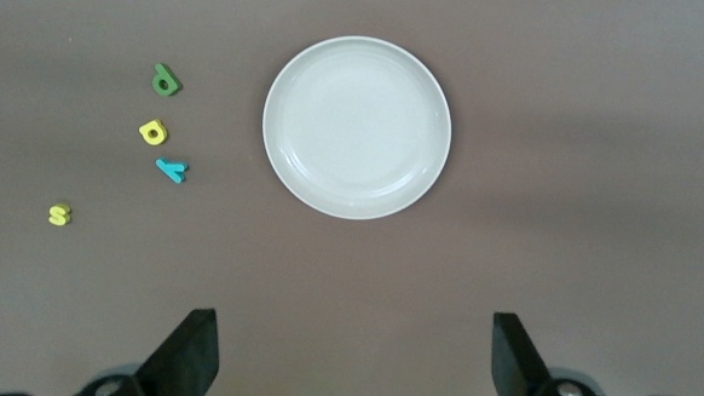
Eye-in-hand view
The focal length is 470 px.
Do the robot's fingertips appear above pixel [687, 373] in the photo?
yes
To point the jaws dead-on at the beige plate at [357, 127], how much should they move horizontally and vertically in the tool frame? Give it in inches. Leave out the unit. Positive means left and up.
(0.8, 1.8)
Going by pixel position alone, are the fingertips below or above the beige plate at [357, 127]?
below
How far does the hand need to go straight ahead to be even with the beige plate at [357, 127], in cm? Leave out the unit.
35.7
